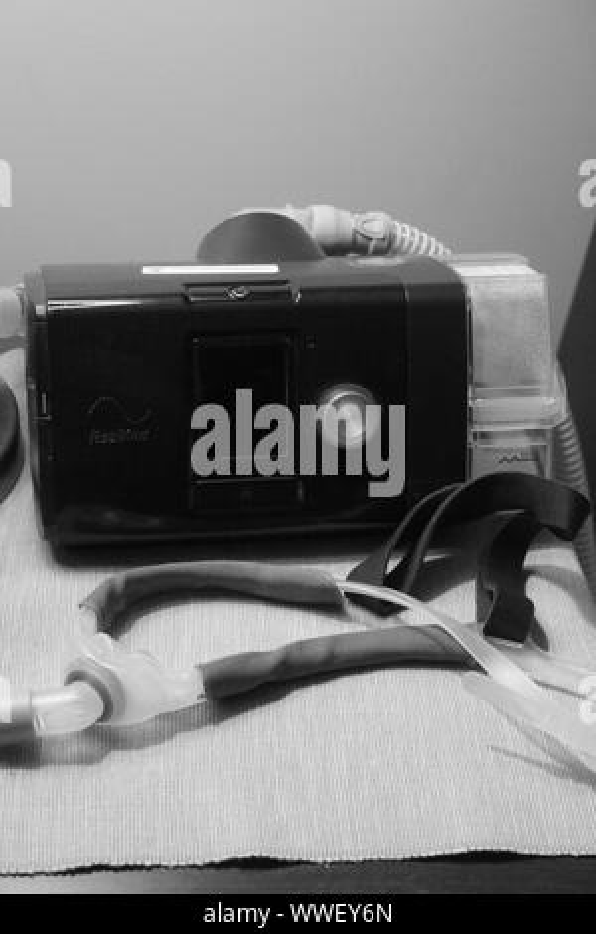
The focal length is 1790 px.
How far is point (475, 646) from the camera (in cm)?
76.2
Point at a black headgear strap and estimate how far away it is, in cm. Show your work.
Position in the image: (497, 555)
Endpoints: (350, 579), (589, 509)
Size in pixels = √((589 − 350)² + (579 − 509)²) = 249 px
True size ≈ 11.6 cm
Distance = focal length × true size ÷ size in pixels = 1790 × 11.6 ÷ 249 = 83.4 cm
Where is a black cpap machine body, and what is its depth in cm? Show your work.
Position in the image: (275, 362)
Endpoints: (28, 410), (553, 362)
Size in pixels = √((553 − 28)² + (410 − 362)²) = 527 px
True size ≈ 24.9 cm
Distance = focal length × true size ÷ size in pixels = 1790 × 24.9 ÷ 527 = 84.6 cm
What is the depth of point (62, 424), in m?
0.828
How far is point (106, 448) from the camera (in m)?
0.833
